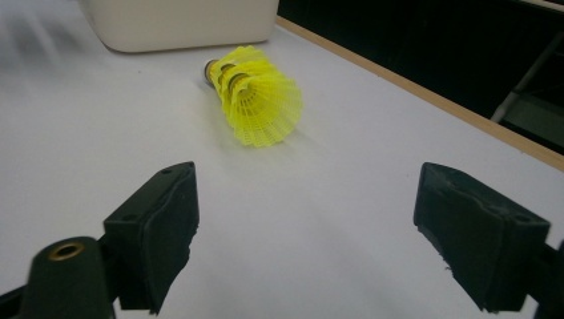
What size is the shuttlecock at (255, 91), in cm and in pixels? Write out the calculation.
True size ≈ 9.5 cm
Edge pixels: (235, 50), (281, 141)
Size in the image = √((281 − 235)² + (141 − 50)²) = 102 px
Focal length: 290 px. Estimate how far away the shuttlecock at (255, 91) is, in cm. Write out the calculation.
Depth = focal length × true size / size in the image = 290 × 9.5 / 102 = 27.0 cm
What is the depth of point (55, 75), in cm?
28.8
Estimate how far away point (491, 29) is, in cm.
126.1
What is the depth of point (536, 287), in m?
0.064
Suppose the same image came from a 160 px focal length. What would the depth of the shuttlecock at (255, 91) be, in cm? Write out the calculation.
Depth = focal length × true size / size in the image = 160 × 9.5 / 102 = 14.9 cm
